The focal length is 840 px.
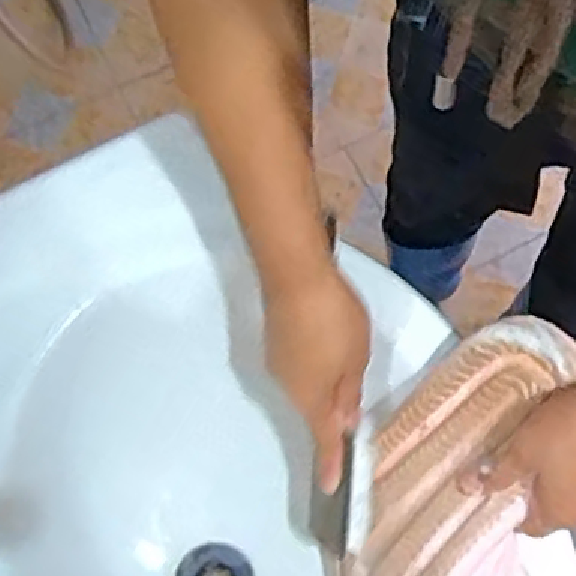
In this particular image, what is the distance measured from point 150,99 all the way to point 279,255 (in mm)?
1153

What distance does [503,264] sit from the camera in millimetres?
1350

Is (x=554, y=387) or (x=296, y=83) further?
(x=554, y=387)

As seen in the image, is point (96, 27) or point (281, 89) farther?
point (96, 27)

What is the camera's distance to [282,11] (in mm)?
405

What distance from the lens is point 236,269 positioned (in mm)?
609

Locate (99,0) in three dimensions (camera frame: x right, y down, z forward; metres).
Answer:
(-0.361, -0.553, 1.579)

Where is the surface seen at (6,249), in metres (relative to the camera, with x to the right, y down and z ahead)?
(-0.192, -0.028, 0.584)

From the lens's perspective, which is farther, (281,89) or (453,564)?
(453,564)

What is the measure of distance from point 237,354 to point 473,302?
2.666 feet

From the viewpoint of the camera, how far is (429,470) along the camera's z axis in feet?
1.747

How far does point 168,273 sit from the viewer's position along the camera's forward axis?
59.3 centimetres

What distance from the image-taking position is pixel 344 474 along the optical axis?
548 mm

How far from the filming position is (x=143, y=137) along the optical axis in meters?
0.602

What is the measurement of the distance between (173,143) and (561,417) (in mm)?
327

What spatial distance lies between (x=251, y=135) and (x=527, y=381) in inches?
8.74

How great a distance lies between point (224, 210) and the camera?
607 millimetres

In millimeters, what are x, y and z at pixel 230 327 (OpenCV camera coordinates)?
(-41, 28, 619)

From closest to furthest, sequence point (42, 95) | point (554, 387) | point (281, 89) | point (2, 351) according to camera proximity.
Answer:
point (281, 89) → point (554, 387) → point (2, 351) → point (42, 95)

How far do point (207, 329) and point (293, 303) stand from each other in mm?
165

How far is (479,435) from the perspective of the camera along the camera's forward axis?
1.682 ft

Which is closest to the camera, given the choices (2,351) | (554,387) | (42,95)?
(554,387)

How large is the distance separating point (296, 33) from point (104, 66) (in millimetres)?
1207
